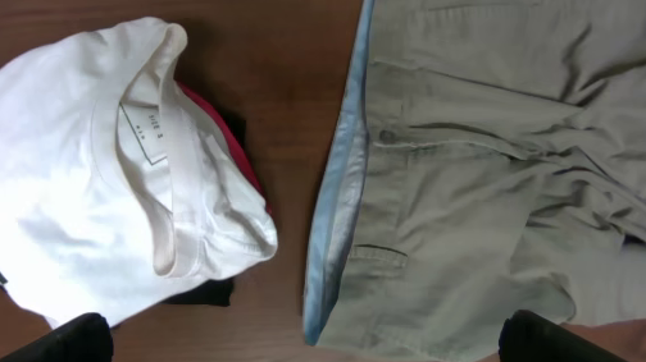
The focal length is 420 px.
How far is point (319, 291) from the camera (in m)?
0.40
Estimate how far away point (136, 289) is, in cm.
30.5
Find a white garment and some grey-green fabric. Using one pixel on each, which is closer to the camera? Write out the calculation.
White garment: at (113, 206), depth ≈ 27.6 cm
Grey-green fabric: at (537, 211), depth ≈ 40.7 cm
Compare the depths: 27.6 < 40.7
Closer to the camera: white garment
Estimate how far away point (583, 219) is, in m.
0.40
